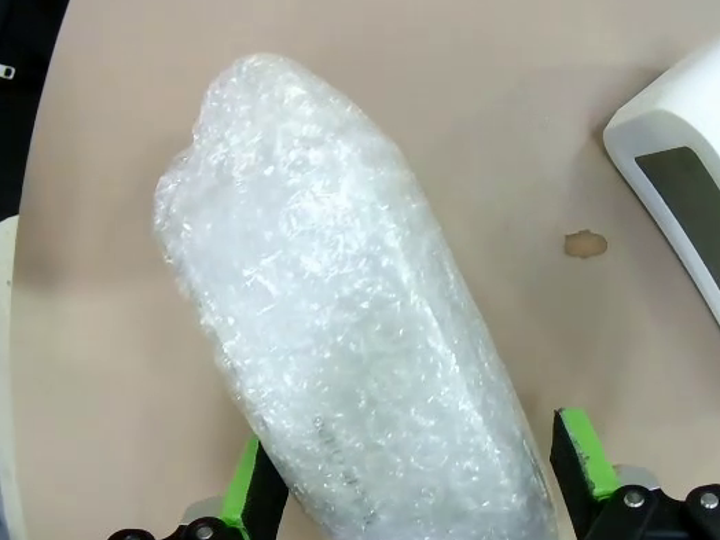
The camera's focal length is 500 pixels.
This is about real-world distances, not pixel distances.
The distance of the point at <231, 169> from the point at <455, 142> is about 9 cm.
The point at <511, 289> has a depth from the camera of 17 cm.
The camera is separated from the point at <85, 408> by 21 cm.
The camera is separated from the point at <231, 169> by 10 cm.
In camera coordinates, the point at <455, 142> has a depth of 17 cm.
